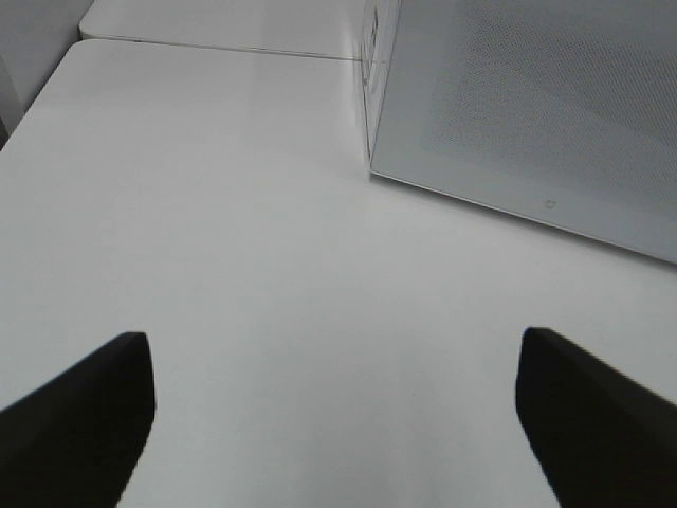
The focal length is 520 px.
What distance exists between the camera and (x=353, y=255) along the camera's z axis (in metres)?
0.46

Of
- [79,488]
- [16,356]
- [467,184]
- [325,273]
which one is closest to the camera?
[79,488]

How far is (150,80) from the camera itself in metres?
0.61

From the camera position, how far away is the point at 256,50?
0.68 meters

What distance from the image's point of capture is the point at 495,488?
0.33m

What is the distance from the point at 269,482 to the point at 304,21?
0.61 m

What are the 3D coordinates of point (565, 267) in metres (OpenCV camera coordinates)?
(0.203, 0.032, 0.467)

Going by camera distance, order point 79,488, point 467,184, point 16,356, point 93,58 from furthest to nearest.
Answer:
point 93,58 > point 467,184 > point 16,356 > point 79,488

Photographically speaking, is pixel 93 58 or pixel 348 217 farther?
pixel 93 58

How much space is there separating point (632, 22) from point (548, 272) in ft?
0.68

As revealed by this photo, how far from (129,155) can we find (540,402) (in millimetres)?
493

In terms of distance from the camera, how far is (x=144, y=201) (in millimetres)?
481

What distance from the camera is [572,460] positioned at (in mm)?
99

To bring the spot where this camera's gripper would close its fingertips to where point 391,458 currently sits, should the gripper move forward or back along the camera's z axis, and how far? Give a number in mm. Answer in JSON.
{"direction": "forward", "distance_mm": 220}

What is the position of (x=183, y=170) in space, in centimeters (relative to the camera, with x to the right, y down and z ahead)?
(-15.0, -5.9, 51.3)

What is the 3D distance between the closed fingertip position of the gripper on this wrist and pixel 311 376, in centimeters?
26.6

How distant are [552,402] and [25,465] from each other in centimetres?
9.2

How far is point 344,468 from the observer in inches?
13.13

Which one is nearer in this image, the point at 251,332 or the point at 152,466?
the point at 152,466

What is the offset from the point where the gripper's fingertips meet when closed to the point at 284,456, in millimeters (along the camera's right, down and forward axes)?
(-34, 112, 215)

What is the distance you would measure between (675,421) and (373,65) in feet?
1.63

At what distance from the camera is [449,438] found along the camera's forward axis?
1.158 ft

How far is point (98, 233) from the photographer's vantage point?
0.45 meters

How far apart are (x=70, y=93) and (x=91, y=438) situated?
0.58m

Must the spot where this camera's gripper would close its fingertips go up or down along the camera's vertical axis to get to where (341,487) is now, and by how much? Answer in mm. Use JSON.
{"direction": "down", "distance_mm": 127}

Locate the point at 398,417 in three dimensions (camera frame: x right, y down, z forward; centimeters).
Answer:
(4.2, 12.8, 36.0)

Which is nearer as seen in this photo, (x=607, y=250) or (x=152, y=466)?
(x=152, y=466)
